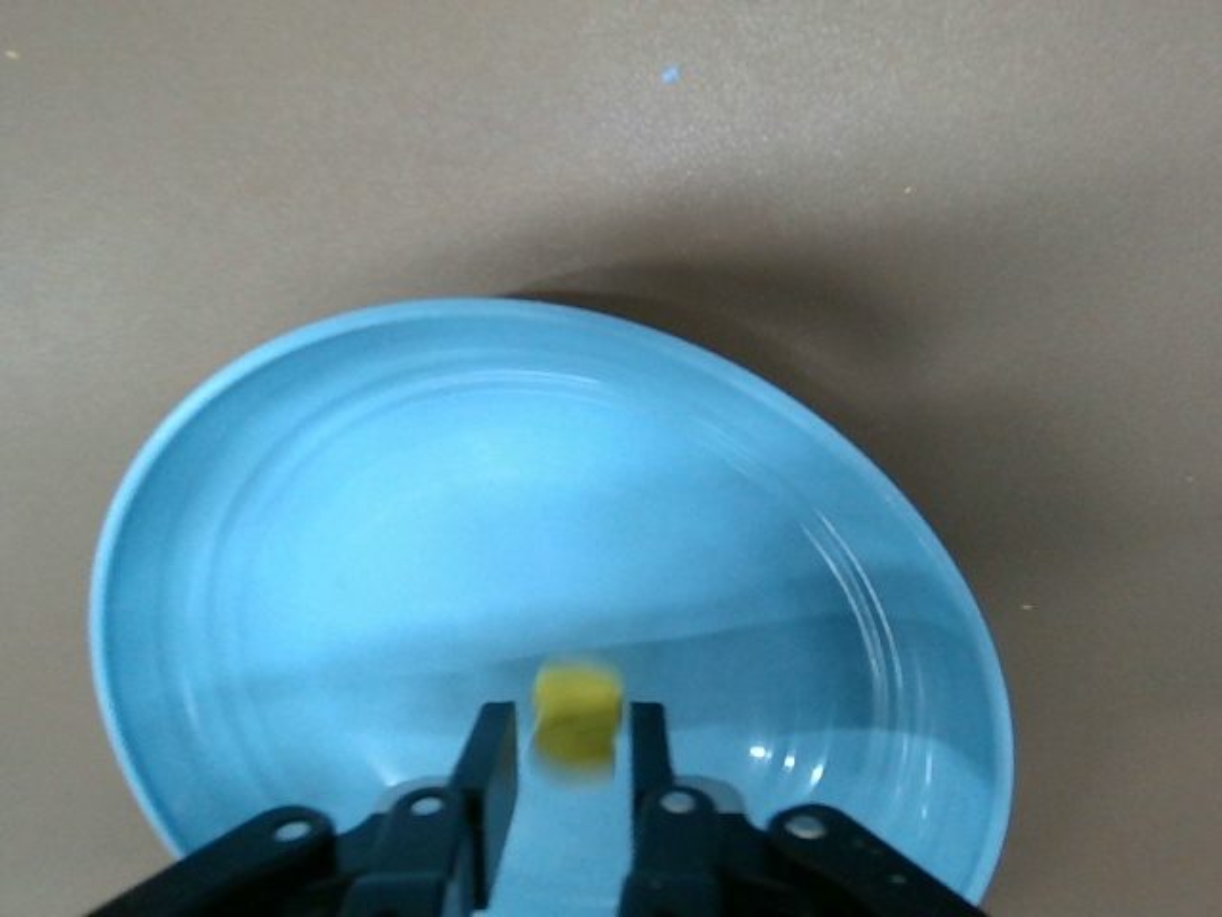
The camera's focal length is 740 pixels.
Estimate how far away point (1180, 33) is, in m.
0.119
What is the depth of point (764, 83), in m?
0.131
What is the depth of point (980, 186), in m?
0.131
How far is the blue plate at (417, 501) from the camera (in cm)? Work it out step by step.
True span ≈ 17.6 cm
Edges: (95, 562), (978, 613)
Apparent span = √((978 − 95)² + (613 − 562)²) = 884 px
Distance from the camera = focal length × true span / apparent span = 740 × 17.6 / 884 = 14.7 cm
